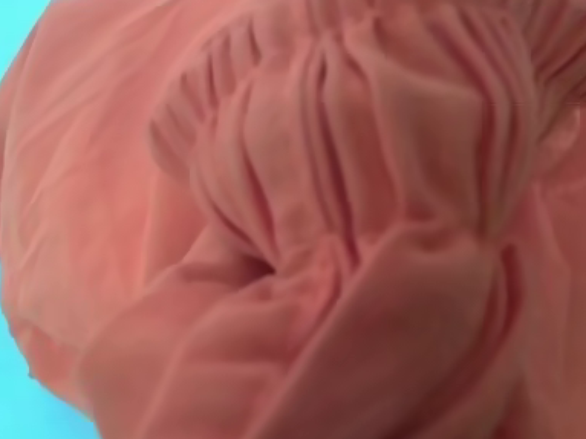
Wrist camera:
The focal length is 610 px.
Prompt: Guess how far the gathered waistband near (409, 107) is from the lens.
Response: 2.6 inches

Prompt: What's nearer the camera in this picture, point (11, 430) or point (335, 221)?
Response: point (335, 221)

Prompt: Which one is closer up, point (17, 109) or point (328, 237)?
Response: point (328, 237)

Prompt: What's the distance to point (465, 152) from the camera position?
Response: 2.7 inches

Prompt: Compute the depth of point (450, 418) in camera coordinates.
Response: 2.6 inches

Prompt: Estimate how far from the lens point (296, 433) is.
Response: 2.5 inches

